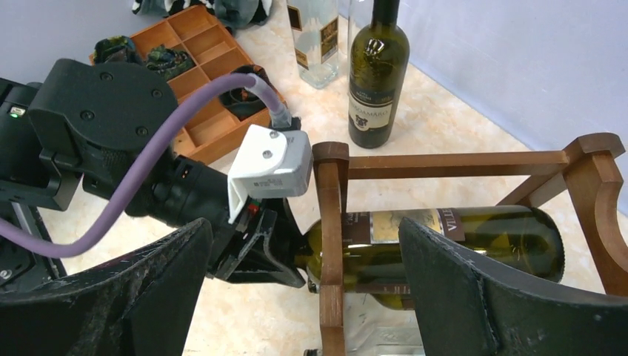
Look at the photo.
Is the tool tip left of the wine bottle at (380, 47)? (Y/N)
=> Y
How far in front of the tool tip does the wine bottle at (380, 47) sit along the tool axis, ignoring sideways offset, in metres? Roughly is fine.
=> 0.29 m
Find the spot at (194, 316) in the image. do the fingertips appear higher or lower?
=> higher
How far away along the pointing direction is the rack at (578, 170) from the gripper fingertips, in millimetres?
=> 89 mm
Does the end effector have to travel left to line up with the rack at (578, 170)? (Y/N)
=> N
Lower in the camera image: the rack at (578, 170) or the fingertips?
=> the fingertips
